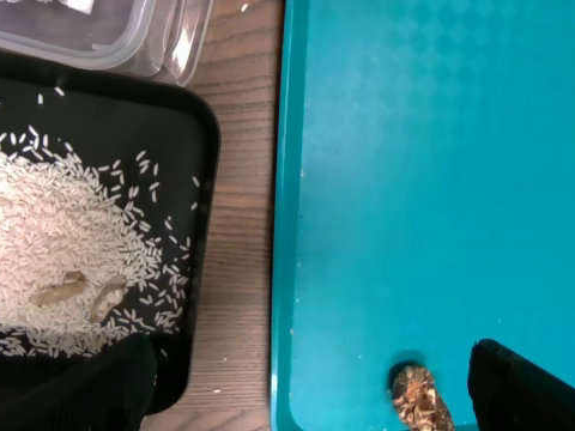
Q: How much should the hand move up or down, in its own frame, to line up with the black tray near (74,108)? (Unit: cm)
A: up 3.1
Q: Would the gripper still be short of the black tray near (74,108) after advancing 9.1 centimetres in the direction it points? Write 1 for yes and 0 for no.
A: 1
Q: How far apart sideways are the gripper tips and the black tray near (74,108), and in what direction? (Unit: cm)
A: left 13.6
